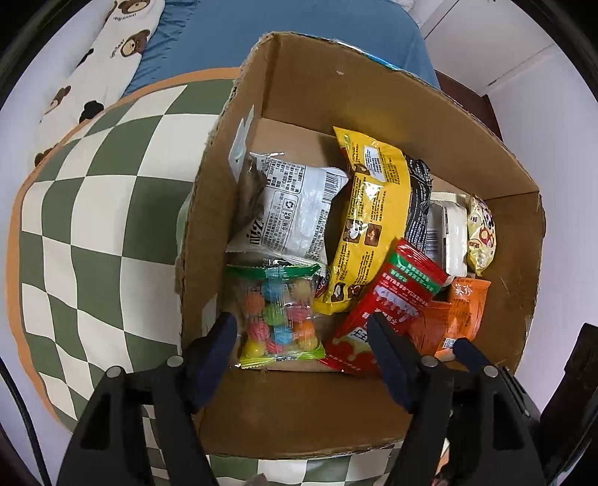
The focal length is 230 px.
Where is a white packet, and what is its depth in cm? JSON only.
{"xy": [298, 194], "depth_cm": 15.5}
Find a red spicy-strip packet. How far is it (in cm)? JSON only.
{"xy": [407, 280], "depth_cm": 17.8}
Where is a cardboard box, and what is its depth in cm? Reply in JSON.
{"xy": [302, 85], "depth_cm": 13.8}
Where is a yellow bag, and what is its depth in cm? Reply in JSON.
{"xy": [381, 193], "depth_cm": 17.1}
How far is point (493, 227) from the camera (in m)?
0.23
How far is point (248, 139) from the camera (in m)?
0.15
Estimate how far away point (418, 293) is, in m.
0.18
